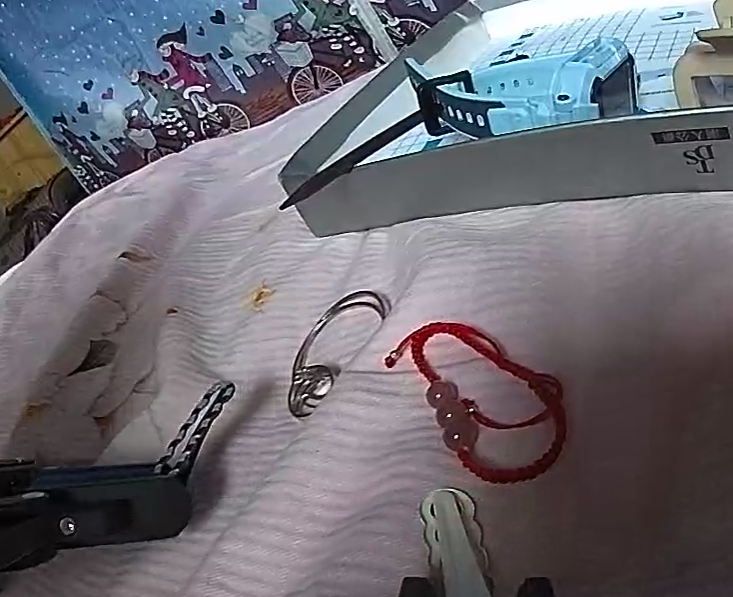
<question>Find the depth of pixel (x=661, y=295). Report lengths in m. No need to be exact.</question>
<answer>0.15</answer>
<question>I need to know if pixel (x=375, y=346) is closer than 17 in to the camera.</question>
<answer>yes</answer>
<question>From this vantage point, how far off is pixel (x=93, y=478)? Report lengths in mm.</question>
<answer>181</answer>
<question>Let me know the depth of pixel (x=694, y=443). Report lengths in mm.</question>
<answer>115</answer>
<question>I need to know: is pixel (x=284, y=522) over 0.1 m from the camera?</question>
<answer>yes</answer>
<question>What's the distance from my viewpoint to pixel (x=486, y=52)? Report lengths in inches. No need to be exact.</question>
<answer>16</answer>
